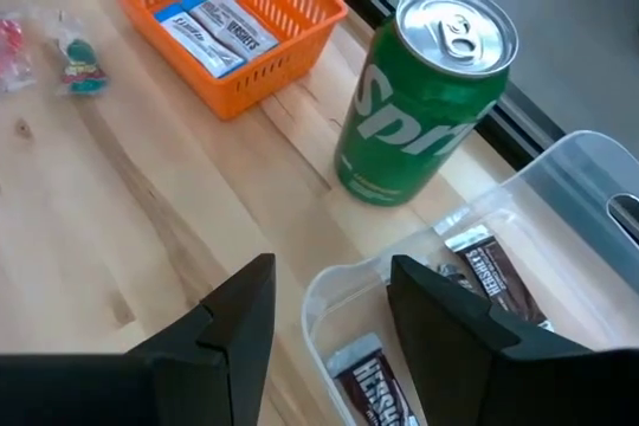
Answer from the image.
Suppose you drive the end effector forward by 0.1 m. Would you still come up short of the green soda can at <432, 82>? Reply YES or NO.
NO.

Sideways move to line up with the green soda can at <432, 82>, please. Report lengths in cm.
right: 4.1

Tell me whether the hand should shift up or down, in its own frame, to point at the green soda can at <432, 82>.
up

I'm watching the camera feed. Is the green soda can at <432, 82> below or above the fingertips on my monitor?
Above.

